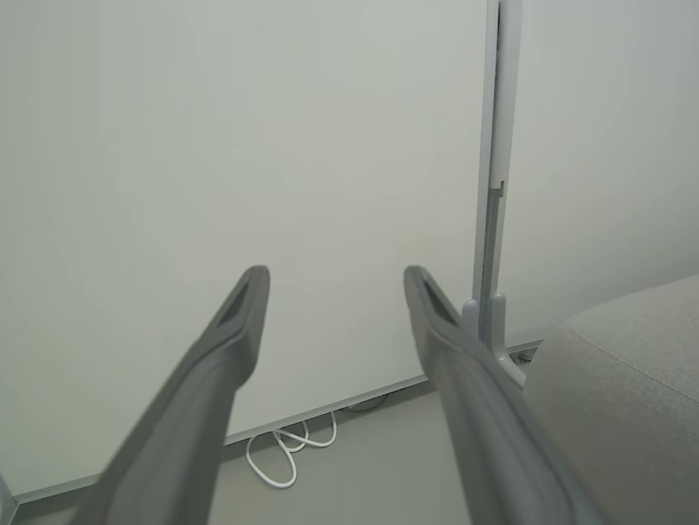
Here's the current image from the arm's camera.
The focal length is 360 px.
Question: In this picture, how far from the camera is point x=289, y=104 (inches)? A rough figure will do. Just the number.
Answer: 22

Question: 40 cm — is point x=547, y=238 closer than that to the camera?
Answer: no

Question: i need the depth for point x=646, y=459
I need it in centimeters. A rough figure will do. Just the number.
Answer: 39

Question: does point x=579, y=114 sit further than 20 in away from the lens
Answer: yes

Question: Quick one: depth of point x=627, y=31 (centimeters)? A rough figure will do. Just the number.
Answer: 73

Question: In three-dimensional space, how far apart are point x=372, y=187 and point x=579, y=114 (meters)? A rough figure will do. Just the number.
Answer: 0.51

